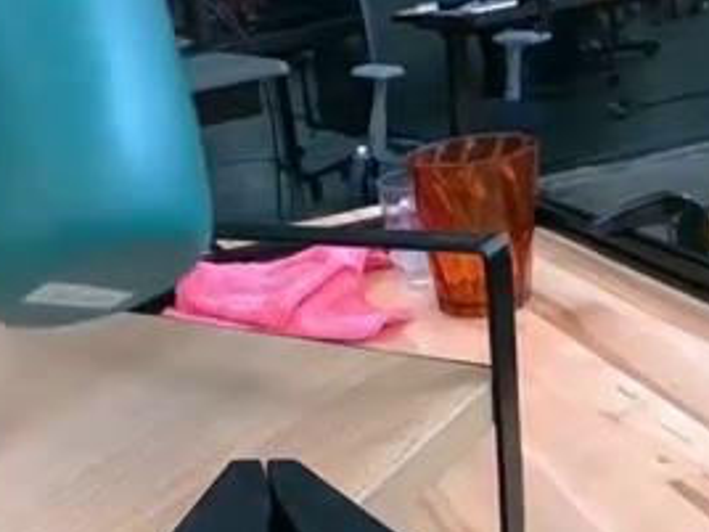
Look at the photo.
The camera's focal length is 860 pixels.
<question>Taking depth into account, what's the distance between the point at column 578, row 157 and the point at column 437, row 173? In m, please. Number only.</question>
<answer>4.19</answer>
<question>The point at column 437, row 173 or the point at column 620, row 451, which one's closer?</question>
<answer>point at column 620, row 451</answer>
<question>How much farther from the camera is the point at column 625, row 88 than the point at column 392, row 25? In m, please. Number only.</question>
<answer>1.07</answer>
